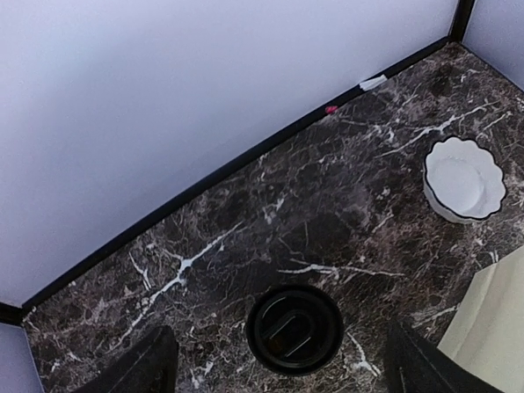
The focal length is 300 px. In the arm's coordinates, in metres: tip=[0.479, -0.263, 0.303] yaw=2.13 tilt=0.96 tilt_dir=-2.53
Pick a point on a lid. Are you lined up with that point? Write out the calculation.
Lid: at (294, 330)
Where the gripper would land if it went straight down: (297, 345)
Error right in the picture: about -0.002 m
Error up in the picture: about 0.014 m
Picture right, in the arm's axes = (cos(yaw), sin(yaw)) = (cos(2.13), sin(2.13)) = (-0.531, 0.848)
Picture up, in the arm's axes = (-sin(yaw), cos(yaw)) = (-0.848, -0.531)
Move = error right * picture right + error up * picture up = -0.002 * (-0.531, 0.848) + 0.014 * (-0.848, -0.531) = (-0.011, -0.009) m
Goal = tip + move = (0.479, -0.263) + (-0.011, -0.009) = (0.468, -0.272) m
Distance to move = sqrt((-0.011)^2 + (-0.009)^2) = 0.014 m
Lined up (within 0.02 m)? 0.014 < 0.02, so yes
